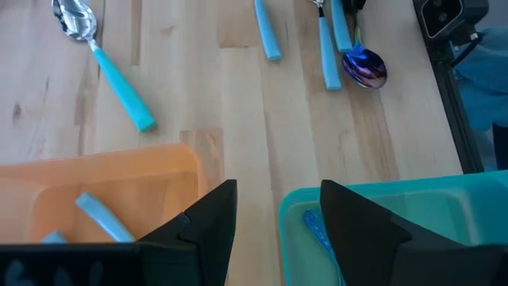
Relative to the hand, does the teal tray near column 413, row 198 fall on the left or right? Confirmed: right.
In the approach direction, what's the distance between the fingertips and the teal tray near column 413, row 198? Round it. Roughly 11 cm ahead of the tips.
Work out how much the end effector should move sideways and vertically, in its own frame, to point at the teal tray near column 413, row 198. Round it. Go 14 cm to the right and 7 cm down.
